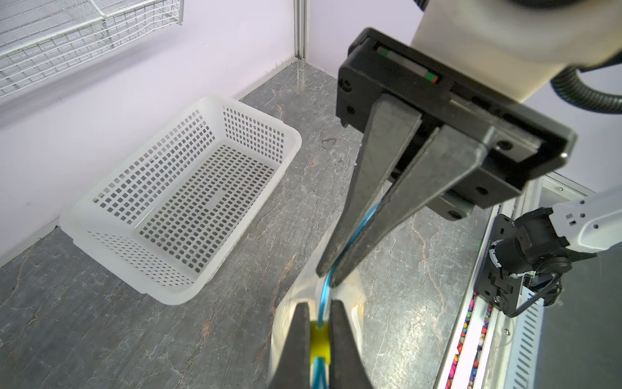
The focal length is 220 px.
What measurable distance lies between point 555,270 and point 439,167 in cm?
43.2

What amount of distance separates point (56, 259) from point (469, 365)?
758 mm

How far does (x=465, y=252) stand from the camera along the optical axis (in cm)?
45.7

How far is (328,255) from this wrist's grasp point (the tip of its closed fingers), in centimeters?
2.6

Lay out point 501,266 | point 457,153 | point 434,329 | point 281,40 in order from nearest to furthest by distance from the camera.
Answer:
point 457,153, point 434,329, point 501,266, point 281,40

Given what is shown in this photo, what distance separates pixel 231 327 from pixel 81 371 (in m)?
0.221

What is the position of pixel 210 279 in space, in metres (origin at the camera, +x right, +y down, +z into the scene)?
(-0.190, 0.151, 0.398)

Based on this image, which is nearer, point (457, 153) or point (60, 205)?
point (457, 153)

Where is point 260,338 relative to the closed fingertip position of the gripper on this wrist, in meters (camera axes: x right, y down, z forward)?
(-0.089, 0.178, 0.270)

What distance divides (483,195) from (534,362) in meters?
0.469

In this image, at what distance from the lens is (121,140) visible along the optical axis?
1.585 ft

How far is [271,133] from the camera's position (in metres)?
0.477

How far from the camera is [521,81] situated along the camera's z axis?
0.086m

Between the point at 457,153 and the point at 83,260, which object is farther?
the point at 83,260

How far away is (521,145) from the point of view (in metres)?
0.091

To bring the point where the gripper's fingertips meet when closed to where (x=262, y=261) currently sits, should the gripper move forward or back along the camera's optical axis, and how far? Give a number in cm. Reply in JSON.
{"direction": "forward", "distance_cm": 33.2}

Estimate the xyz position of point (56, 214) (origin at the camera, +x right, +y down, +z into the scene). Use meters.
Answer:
(-0.531, 0.044, 0.448)

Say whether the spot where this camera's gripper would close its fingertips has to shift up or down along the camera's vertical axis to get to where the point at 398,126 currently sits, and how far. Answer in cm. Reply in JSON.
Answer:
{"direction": "up", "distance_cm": 7.6}

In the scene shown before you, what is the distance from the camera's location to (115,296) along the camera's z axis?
0.382 meters

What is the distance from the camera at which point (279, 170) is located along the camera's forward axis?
0.402m

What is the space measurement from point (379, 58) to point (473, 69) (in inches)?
1.57

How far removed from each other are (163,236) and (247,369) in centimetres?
27.7

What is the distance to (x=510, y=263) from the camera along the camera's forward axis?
1.347ft

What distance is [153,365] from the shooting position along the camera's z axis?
340 mm

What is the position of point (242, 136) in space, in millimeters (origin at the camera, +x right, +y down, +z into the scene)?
(-173, -122, 524)

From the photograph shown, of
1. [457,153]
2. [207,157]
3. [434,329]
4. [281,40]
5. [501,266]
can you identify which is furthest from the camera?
[281,40]

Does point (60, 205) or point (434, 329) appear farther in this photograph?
point (60, 205)
